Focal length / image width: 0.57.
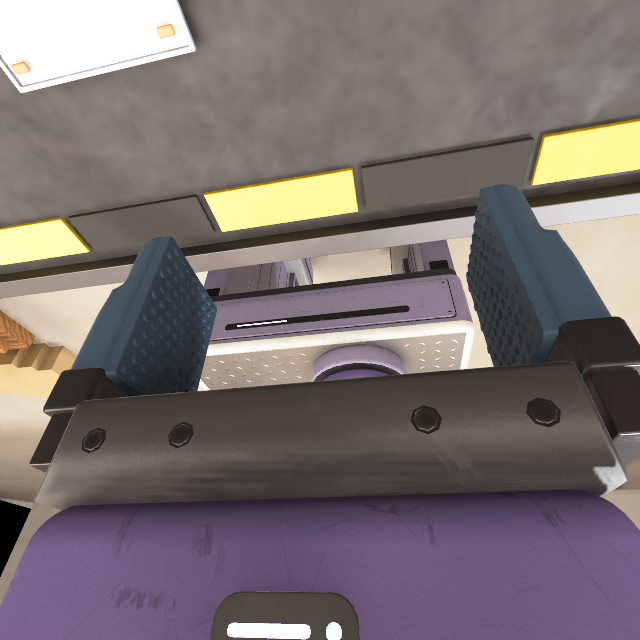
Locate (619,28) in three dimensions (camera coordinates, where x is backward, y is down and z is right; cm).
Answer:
(-39.6, -30.6, 31.4)

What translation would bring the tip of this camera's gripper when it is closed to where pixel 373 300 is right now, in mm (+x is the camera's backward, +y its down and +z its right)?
(-587, -16, 99)

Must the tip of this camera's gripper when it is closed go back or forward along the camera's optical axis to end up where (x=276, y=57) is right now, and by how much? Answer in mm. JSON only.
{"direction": "forward", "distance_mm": 296}

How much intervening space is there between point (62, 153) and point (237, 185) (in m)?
0.240

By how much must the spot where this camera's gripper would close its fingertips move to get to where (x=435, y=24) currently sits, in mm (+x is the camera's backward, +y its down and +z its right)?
(-268, -290, 119)

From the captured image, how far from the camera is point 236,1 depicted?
0.387m

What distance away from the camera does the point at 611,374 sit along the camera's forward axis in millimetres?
67

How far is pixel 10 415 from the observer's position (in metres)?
3.410

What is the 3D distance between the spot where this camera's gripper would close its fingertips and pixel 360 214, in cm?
48.5

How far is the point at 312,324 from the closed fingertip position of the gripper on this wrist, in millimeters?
581

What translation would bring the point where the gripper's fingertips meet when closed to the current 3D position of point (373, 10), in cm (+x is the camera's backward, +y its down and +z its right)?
(-26.1, -29.8, 5.3)

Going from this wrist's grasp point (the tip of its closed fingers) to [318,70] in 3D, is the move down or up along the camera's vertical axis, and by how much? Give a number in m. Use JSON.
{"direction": "up", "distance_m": 0.266}

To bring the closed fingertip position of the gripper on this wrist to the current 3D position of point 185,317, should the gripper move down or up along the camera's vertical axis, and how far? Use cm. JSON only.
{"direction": "down", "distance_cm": 2.0}

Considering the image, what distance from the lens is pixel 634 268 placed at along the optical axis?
180.3 centimetres

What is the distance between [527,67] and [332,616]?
0.549 meters

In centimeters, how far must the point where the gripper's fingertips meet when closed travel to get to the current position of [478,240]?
4.8

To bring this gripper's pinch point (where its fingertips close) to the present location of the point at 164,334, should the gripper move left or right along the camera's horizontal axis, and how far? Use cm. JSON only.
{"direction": "left", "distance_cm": 4.8}

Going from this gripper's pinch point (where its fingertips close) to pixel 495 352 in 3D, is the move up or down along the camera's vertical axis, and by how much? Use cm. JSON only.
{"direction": "down", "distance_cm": 3.0}

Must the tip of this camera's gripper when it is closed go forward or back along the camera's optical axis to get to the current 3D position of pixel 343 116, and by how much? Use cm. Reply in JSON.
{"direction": "forward", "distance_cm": 34.4}

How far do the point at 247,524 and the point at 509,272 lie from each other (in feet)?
0.257
